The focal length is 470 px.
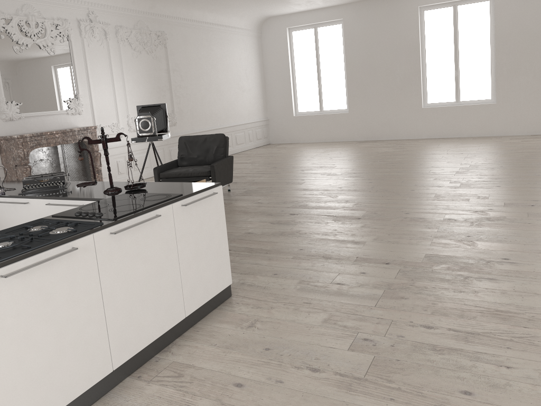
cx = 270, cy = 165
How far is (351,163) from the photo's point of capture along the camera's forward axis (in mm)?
9515

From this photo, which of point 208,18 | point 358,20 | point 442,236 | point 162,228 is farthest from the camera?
point 358,20

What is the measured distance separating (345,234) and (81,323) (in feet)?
9.98

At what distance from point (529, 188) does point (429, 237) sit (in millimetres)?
2457

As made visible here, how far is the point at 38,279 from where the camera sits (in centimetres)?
212

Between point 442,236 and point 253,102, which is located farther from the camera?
point 253,102

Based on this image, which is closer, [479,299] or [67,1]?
[479,299]

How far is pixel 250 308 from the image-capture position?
3.33 m

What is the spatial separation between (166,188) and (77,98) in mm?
5734

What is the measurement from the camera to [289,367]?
2.58m

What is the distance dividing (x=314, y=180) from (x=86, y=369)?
235 inches

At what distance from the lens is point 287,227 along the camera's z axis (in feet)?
17.4

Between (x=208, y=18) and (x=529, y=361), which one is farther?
(x=208, y=18)

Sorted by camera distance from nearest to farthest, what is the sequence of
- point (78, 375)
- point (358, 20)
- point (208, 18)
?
1. point (78, 375)
2. point (208, 18)
3. point (358, 20)

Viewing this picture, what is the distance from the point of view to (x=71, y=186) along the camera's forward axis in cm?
388

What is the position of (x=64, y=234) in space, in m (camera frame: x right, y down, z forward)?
(-1.03, 0.35, 2.35)

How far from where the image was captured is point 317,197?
6.65 m

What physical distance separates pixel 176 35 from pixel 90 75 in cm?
284

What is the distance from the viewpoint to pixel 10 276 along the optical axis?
201 centimetres

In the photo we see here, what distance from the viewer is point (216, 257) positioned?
3387mm

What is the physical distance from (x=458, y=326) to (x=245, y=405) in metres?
1.40

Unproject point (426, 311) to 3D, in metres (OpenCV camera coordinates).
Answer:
(1.03, 0.96, 3.07)

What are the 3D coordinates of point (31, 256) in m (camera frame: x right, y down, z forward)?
(-1.08, 0.41, 2.11)
